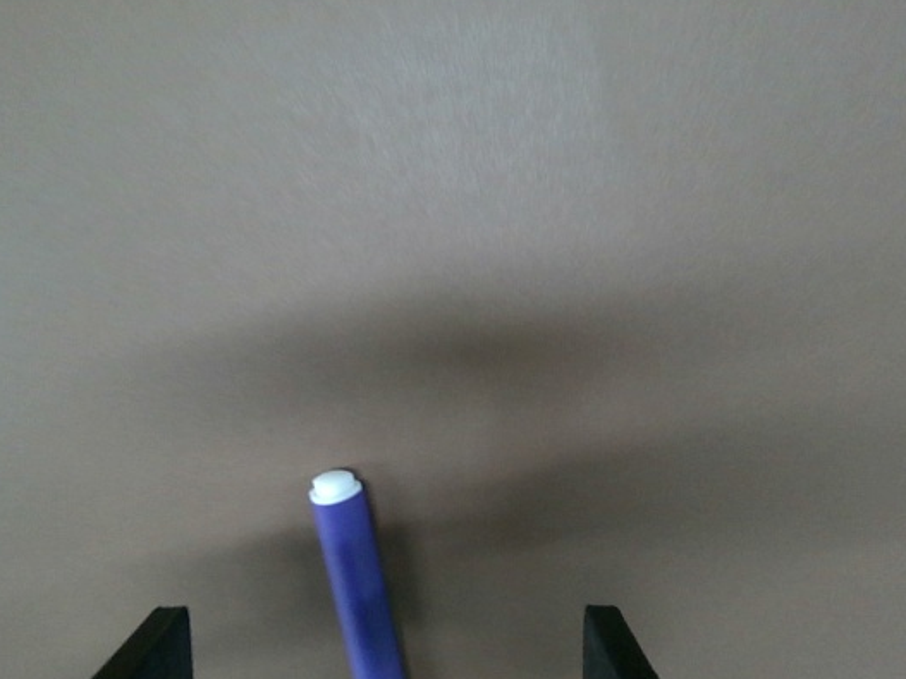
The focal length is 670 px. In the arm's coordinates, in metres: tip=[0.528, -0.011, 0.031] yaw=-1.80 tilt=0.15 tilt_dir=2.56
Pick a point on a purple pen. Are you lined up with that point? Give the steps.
Purple pen: pixel (361, 619)
Spot straight below the gripper: (401, 551)
Offset right in the picture ~ -0.010 m
Offset up in the picture ~ -0.017 m
Picture right, in the arm's axes = (cos(yaw), sin(yaw)) = (cos(-1.80), sin(-1.80)) = (-0.227, -0.974)
Picture up, in the arm's axes = (-sin(yaw), cos(yaw)) = (0.974, -0.227)
Move = offset right * picture right + offset up * picture up = -0.010 * (-0.227, -0.974) + (-0.017) * (0.974, -0.227) = (-0.014, 0.014) m
New position = tip + move = (0.528, -0.011) + (-0.014, 0.014) = (0.514, 0.003) m
Length of the move = sqrt((-0.014)**2 + 0.014**2) = 0.01980 m
Lined up (within 0.02 m)? 0.01980 < 0.02, so yes
